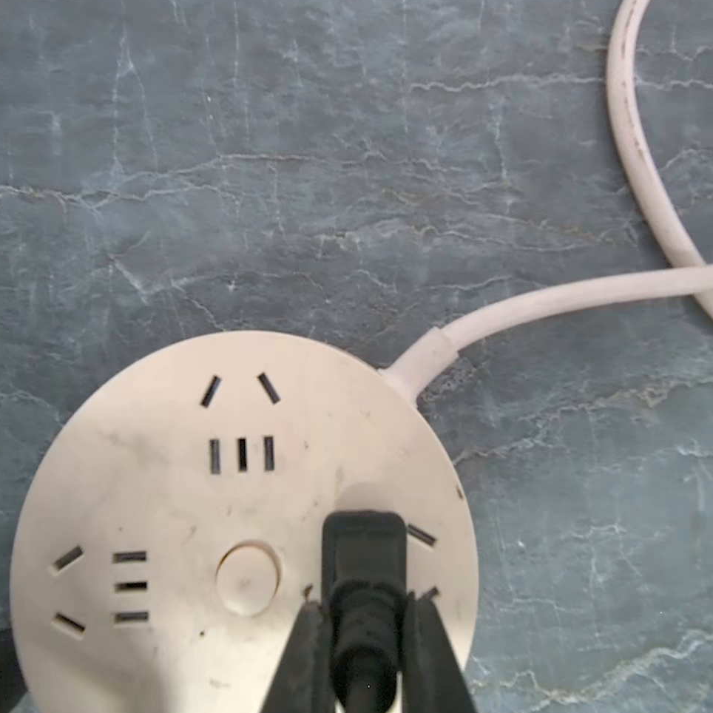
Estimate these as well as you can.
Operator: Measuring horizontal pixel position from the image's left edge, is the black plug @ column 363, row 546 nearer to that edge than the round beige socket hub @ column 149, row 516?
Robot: No
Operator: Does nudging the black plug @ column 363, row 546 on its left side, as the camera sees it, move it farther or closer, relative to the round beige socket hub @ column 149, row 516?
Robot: Farther
